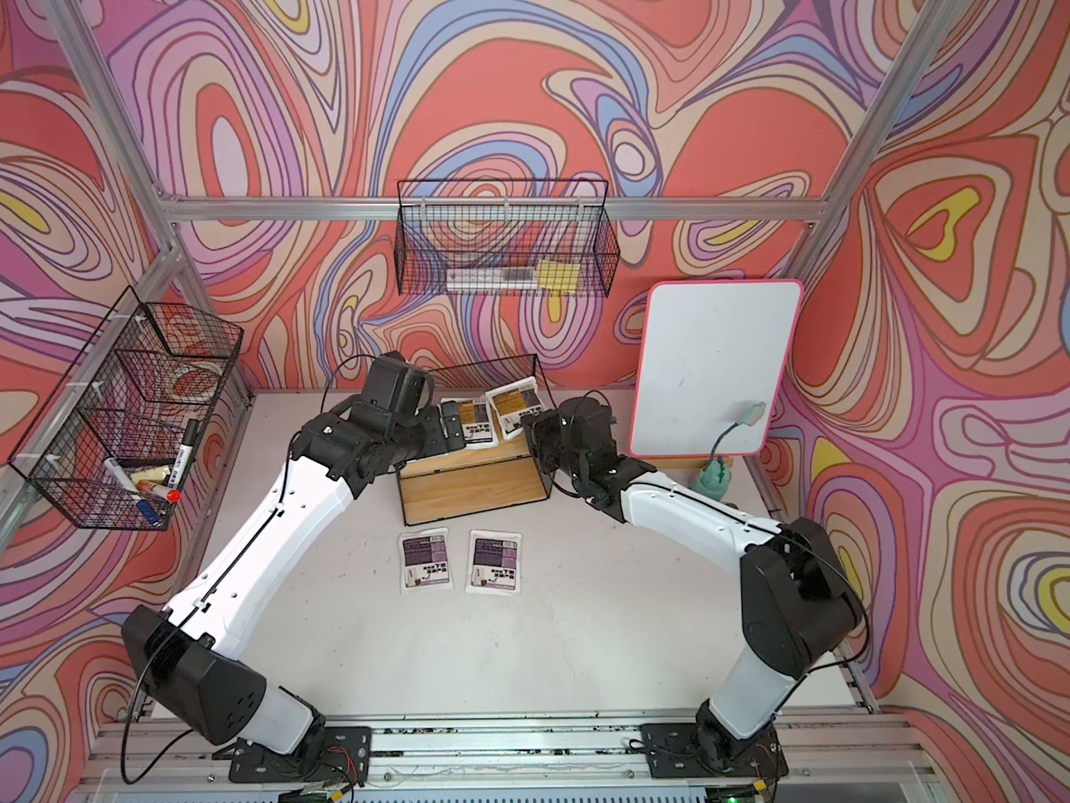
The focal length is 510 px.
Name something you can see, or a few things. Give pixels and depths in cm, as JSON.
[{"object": "pink framed whiteboard", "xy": [700, 364], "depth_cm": 96.3}]
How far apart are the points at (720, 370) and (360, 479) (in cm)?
76.7
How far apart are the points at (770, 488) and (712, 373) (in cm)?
33.4
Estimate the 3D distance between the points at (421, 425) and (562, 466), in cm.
22.4
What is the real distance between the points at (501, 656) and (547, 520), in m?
0.28
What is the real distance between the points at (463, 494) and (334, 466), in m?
0.56
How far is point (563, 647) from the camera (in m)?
0.86
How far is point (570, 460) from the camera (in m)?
0.74
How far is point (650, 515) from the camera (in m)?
0.61
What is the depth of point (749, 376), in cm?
98.0
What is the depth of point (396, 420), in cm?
56.9
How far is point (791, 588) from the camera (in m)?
0.47
